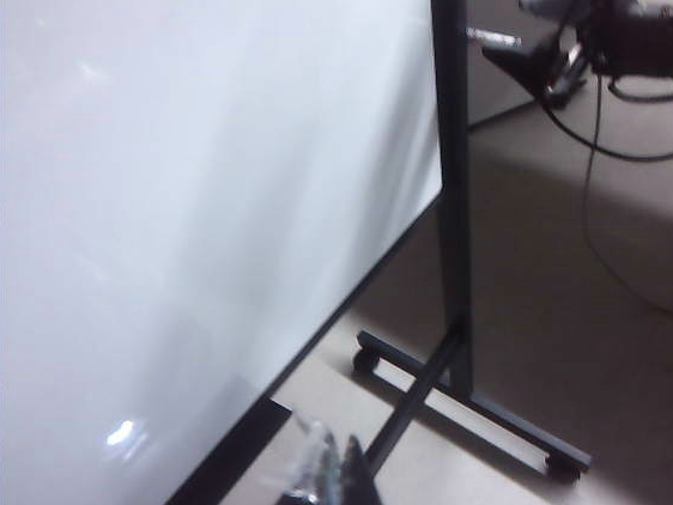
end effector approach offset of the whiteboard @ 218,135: 27.1 cm
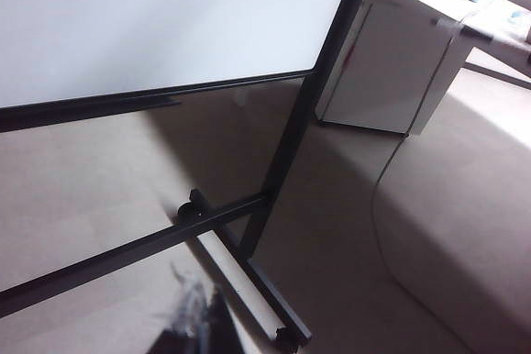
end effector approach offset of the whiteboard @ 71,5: 38.5 cm
